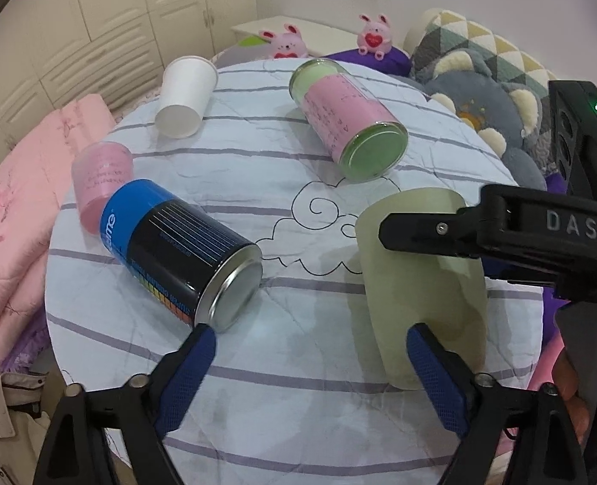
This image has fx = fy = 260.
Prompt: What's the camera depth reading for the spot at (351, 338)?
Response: 162 millimetres.

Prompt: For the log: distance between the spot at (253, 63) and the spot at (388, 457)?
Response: 502 millimetres.

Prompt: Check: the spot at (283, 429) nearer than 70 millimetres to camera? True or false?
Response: False.

